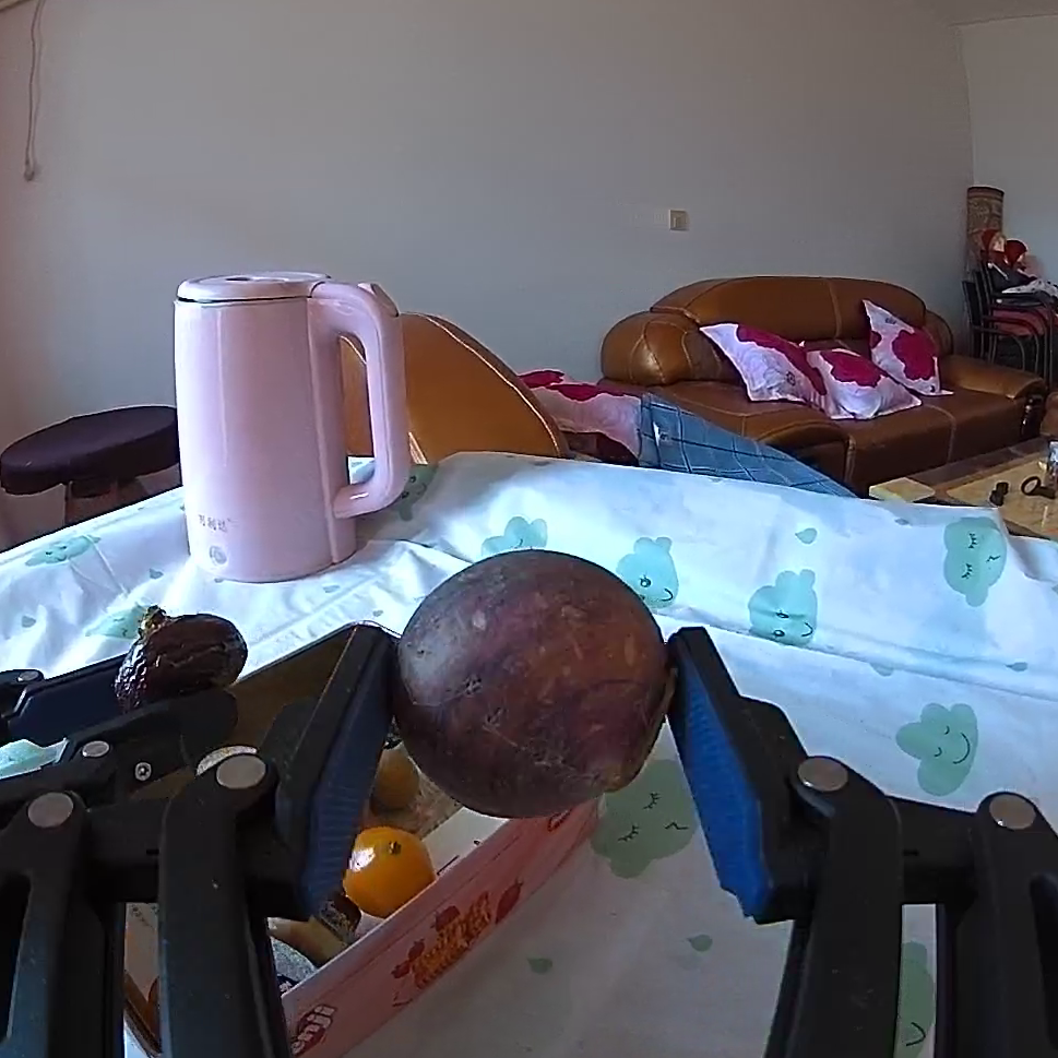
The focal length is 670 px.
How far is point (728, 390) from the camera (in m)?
2.230
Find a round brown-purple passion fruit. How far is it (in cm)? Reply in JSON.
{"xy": [532, 716], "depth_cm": 9.7}
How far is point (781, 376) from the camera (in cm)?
216.0
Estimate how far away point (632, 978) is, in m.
0.175
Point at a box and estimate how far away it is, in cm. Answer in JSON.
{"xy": [431, 951], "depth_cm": 17.3}
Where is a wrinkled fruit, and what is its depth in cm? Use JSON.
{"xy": [182, 658], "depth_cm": 16.0}
